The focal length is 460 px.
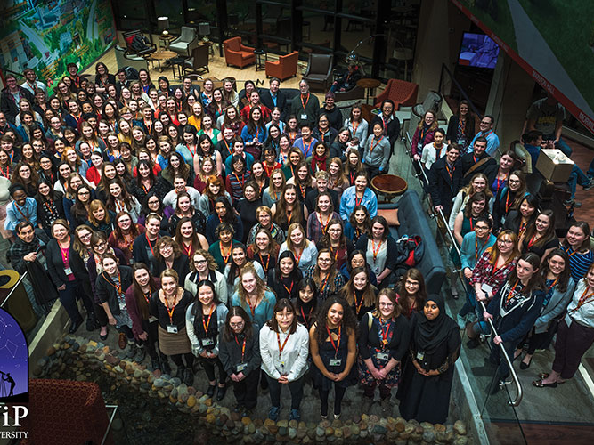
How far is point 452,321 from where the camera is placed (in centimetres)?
403

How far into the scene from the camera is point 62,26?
50.0ft

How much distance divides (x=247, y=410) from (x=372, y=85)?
29.6 feet

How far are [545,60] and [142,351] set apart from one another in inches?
253

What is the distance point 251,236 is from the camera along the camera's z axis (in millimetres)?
5263

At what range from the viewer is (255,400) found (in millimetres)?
4930

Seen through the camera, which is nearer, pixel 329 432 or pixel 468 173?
pixel 329 432

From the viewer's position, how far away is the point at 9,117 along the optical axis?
9.35 meters

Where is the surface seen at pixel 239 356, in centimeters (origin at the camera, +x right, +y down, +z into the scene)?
(-56, 129, 435)

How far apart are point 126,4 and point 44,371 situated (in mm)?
17775

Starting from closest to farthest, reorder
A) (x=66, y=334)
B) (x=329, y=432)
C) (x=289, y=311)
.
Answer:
(x=289, y=311), (x=329, y=432), (x=66, y=334)

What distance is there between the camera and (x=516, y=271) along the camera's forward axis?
4273 mm

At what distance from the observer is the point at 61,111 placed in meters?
8.82

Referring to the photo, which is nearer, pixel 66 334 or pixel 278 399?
pixel 278 399

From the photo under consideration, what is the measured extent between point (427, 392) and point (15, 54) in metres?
14.5

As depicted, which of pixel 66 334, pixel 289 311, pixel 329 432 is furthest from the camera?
pixel 66 334

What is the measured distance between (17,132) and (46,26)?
860 cm

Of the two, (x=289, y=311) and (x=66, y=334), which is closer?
(x=289, y=311)

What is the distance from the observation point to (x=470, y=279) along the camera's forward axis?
4.99 metres

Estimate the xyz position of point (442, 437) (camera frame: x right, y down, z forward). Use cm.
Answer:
(146, 217, 467)

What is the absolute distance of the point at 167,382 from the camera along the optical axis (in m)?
5.33

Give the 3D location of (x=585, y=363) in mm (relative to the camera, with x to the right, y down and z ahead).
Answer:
(2802, 1373, 4567)

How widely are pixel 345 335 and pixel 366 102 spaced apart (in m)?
9.53
